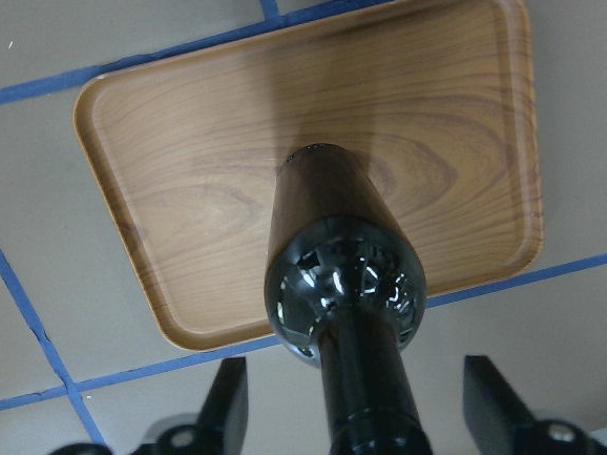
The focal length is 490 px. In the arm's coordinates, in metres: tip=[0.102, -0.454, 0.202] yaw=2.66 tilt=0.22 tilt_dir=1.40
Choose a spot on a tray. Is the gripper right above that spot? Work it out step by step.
Tray: at (416, 82)
Going straight down, the gripper lands at: (353, 379)
Gap right in the picture ~ 0.072 m
Gap up in the picture ~ 0.077 m
Picture right, in the arm's axes = (cos(yaw), sin(yaw)) = (cos(2.66), sin(2.66)) = (-0.886, 0.463)
Picture up, in the arm's axes = (-sin(yaw), cos(yaw)) = (-0.463, -0.886)
Move = gap right * picture right + gap up * picture up = 0.072 * (-0.886, 0.463) + 0.077 * (-0.463, -0.886) = (-0.099, -0.035) m
Target = tip + move = (0.102, -0.454) + (-0.099, -0.035) = (0.003, -0.489) m
Length of the move = sqrt((-0.099)**2 + (-0.035)**2) = 0.105 m
Lined up (within 0.02 m)? 0.105 >= 0.02, so no
